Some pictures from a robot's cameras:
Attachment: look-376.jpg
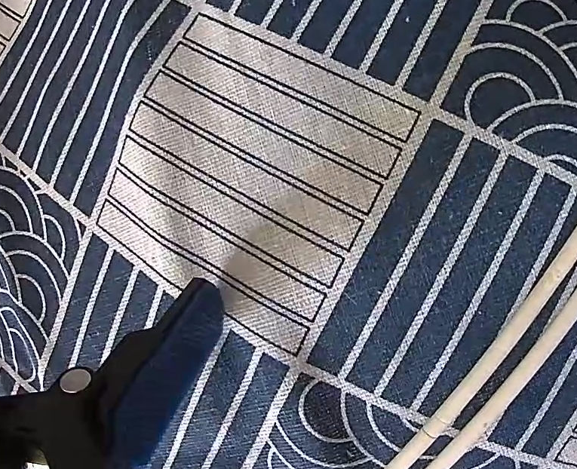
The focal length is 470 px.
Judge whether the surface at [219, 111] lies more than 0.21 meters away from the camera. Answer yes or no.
no
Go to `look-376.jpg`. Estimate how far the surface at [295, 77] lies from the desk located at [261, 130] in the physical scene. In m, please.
roughly 0.017 meters
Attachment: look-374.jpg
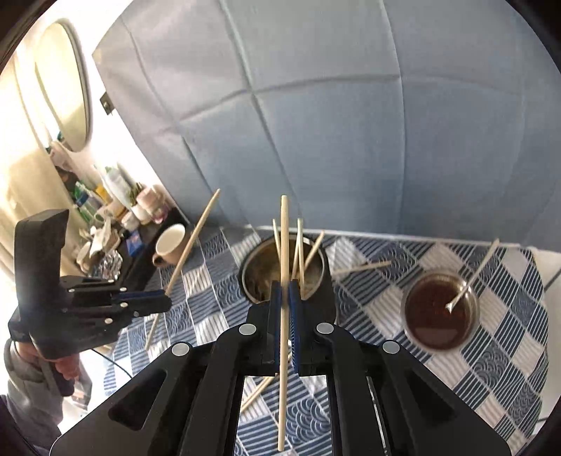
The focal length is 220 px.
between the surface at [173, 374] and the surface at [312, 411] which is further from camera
The surface at [312, 411].
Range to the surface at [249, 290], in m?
It's 0.243 meters away.
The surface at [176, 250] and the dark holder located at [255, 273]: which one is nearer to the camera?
That's the dark holder located at [255, 273].
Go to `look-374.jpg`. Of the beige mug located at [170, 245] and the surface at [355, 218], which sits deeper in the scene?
The beige mug located at [170, 245] is the more distant one.
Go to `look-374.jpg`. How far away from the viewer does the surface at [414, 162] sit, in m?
Its depth is about 0.262 meters.
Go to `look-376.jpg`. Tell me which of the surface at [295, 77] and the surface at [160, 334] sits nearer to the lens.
It looks like the surface at [160, 334] is nearer.
